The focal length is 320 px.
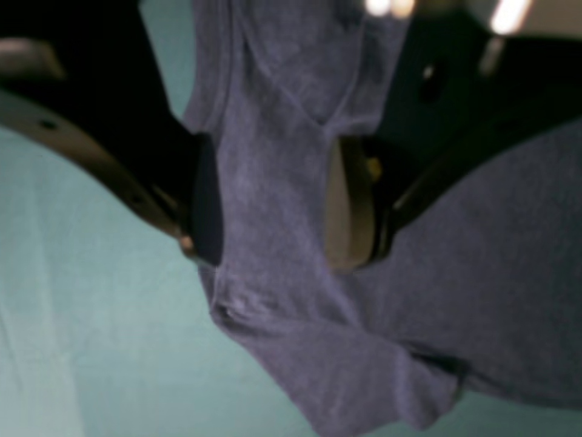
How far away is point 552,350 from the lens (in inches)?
12.16

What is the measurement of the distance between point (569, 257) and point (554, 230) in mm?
31

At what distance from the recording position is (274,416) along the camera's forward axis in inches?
13.64

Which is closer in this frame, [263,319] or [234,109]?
[234,109]

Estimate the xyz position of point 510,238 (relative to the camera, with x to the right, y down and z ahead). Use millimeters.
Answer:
(173, 16, 267)

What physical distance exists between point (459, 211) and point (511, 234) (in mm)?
47

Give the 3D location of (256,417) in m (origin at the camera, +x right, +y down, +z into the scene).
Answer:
(-0.038, 0.217, 0.349)

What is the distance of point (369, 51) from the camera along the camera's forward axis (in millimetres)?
215

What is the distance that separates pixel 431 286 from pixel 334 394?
0.148 meters

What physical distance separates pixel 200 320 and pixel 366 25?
0.914 feet

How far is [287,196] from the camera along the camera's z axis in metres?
0.258

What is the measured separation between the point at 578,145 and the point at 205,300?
0.318 m

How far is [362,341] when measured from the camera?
311 millimetres

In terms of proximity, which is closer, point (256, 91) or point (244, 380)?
point (256, 91)

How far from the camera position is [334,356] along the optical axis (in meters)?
0.317

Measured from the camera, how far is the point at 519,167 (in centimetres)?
24.5

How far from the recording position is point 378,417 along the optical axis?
0.334 m

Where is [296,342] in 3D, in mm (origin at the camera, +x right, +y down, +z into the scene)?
(5, 121, 312)

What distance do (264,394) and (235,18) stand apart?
0.339 metres

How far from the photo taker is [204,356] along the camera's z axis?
32.2cm
